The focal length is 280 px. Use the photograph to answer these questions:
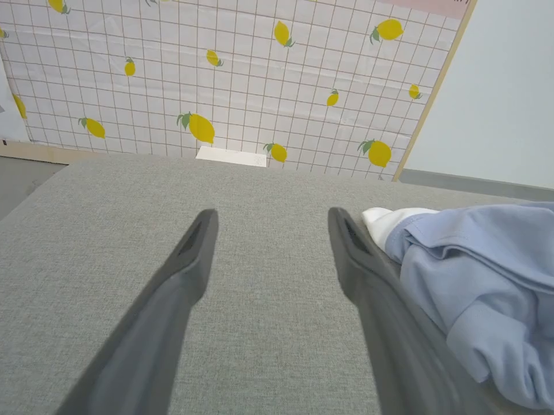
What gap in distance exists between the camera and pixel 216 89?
2.531ft

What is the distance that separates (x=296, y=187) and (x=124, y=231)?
0.209m

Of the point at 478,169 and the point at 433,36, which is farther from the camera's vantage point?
the point at 478,169

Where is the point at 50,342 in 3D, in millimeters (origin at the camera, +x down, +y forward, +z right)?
(87, 173, -145)

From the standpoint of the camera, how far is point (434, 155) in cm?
112.8

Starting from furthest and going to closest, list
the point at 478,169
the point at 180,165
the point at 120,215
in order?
the point at 478,169, the point at 180,165, the point at 120,215

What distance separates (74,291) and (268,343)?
0.148 metres

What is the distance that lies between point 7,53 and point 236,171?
814mm

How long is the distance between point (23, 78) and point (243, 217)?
869 millimetres

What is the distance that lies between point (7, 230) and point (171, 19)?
642mm

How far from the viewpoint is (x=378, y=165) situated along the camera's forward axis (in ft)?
3.053

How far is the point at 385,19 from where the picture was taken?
690 millimetres

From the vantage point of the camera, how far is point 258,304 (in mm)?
220

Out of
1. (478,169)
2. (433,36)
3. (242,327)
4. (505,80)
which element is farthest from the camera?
(478,169)

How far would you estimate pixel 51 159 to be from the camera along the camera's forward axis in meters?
0.874

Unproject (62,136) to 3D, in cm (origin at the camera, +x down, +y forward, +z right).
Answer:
(-21.9, 83.0, -66.6)

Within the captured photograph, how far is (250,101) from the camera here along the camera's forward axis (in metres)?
0.794

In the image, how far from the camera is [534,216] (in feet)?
0.686

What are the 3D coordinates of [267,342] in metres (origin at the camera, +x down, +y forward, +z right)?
(0.092, 0.197, -0.007)

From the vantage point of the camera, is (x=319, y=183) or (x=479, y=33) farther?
(x=479, y=33)

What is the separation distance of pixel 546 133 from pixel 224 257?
1390 millimetres

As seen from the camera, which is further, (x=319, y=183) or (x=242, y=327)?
(x=319, y=183)

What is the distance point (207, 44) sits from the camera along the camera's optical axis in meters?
0.703
